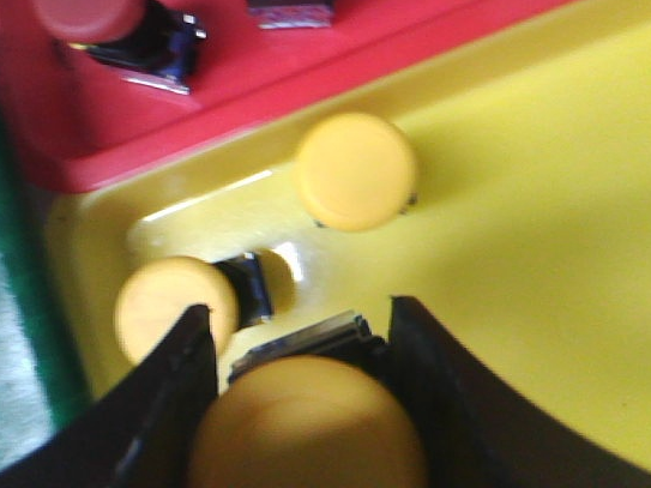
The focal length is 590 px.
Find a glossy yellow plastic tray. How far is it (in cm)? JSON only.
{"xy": [538, 242], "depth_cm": 24.7}
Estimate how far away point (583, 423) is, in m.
0.237
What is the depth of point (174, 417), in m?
0.081
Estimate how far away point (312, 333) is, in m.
0.123
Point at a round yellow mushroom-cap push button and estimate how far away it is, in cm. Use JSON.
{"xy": [355, 161], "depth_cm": 18.3}
